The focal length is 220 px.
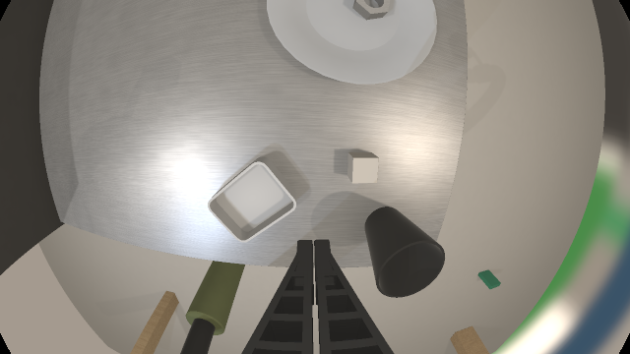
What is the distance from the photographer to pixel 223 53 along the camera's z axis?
222mm

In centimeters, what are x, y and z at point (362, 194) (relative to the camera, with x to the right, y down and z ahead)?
(6.4, 2.3, 28.6)

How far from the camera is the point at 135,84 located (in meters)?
0.22

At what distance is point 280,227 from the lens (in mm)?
297

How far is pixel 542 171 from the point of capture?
4.021 feet

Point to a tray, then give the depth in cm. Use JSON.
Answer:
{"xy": [253, 200], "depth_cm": 27.9}

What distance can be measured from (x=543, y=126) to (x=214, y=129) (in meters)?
2.28

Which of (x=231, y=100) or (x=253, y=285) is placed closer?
(x=231, y=100)

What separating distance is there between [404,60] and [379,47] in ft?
0.11

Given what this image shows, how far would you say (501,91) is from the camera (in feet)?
3.34

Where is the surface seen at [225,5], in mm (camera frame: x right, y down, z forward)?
(-112, -217, 200)

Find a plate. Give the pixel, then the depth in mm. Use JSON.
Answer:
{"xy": [355, 37], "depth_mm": 220}

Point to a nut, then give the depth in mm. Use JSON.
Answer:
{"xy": [370, 12], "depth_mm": 192}

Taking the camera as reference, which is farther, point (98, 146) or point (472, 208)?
point (472, 208)

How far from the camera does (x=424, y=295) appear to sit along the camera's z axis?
4.997ft

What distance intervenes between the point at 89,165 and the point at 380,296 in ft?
5.93

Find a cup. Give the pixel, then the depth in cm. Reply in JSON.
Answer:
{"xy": [409, 262], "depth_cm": 25.4}

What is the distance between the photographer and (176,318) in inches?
60.88

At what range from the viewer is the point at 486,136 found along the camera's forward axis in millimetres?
1112

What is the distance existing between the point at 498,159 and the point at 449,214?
55.7cm

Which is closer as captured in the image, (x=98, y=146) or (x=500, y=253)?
(x=98, y=146)

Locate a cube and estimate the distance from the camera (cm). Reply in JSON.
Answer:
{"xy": [362, 167], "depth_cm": 24.3}
